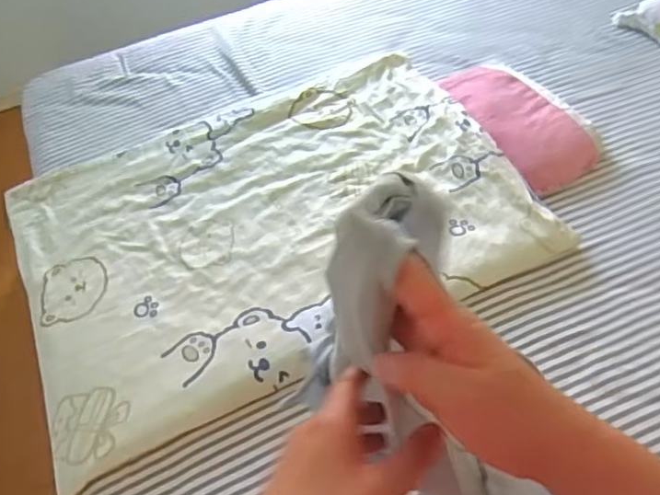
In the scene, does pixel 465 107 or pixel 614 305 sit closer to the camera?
pixel 614 305

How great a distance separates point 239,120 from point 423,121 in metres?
0.409

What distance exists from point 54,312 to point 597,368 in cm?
94.6

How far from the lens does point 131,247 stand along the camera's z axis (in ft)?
4.022

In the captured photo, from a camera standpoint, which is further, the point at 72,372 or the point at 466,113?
the point at 466,113

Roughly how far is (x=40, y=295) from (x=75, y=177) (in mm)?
287

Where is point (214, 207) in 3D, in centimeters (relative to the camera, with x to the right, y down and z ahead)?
(-23.7, -8.4, 126.4)

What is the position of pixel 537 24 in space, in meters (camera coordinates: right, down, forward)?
(0.531, -0.574, 1.566)

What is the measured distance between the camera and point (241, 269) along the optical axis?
1151mm

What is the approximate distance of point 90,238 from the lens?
1.238m

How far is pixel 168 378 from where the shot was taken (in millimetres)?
1026

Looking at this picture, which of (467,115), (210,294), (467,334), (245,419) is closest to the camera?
(467,334)

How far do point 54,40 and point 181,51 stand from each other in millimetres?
837

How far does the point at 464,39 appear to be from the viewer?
5.164 feet

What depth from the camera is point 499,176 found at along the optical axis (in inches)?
46.81

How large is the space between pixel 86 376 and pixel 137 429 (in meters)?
0.149

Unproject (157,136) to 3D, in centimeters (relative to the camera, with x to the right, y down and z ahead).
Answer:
(-39.6, -25.6, 140.1)

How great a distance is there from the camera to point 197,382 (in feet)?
3.344

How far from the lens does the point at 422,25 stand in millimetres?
1615

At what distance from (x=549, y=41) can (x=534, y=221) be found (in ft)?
2.087

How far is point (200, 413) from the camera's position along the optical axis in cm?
100.7

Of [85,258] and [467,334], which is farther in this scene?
[85,258]

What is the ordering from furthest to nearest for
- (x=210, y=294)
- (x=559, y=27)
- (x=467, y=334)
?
(x=559, y=27), (x=210, y=294), (x=467, y=334)
